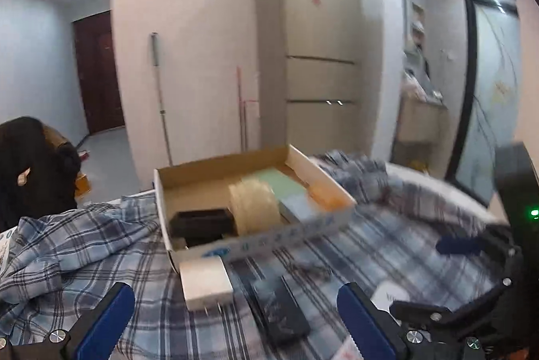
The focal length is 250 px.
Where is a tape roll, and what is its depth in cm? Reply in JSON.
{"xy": [254, 203], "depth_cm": 25.1}
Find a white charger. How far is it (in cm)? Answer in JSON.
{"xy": [205, 283], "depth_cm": 22.2}
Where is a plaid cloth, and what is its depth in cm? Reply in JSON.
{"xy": [165, 343], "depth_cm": 18.9}
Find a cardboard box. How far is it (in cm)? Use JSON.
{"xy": [197, 259], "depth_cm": 24.6}
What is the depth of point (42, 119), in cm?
201.8
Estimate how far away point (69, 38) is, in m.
2.426
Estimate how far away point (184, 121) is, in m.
1.541
